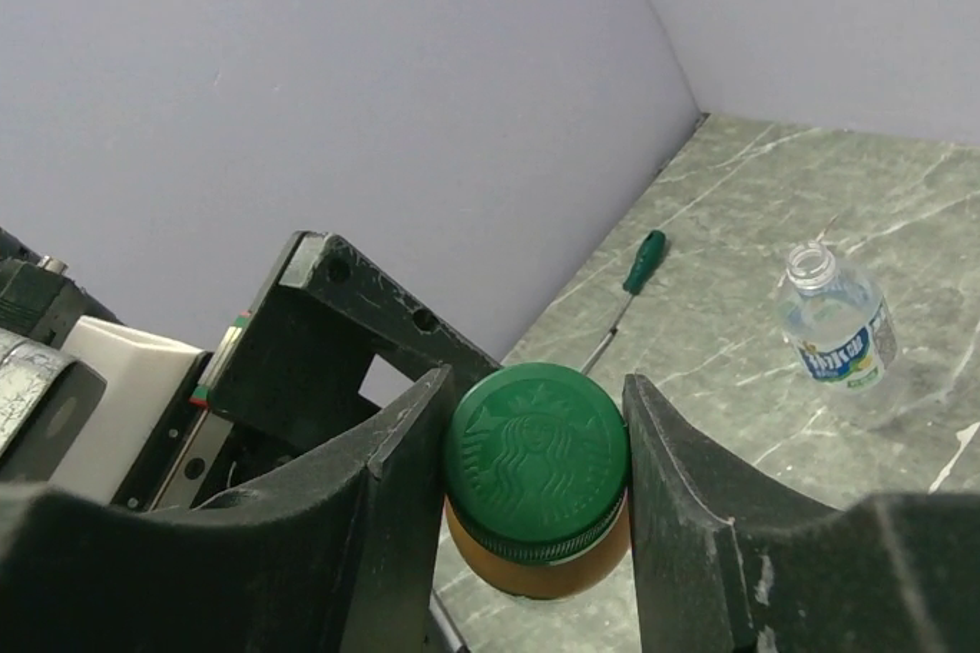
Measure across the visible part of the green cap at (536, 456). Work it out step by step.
True span ≈ 4.0 cm
Endpoints: (536, 363), (536, 563)
Apparent span = 563 - 363 = 200 px
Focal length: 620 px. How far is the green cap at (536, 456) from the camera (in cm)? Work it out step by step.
Distance = focal length × true span / apparent span = 620 × 4.0 / 200 = 12.4 cm
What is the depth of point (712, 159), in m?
0.834
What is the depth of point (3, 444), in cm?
12.7
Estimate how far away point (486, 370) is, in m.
0.212
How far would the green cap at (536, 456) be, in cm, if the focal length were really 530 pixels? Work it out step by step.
Distance = focal length × true span / apparent span = 530 × 4.0 / 200 = 10.6 cm
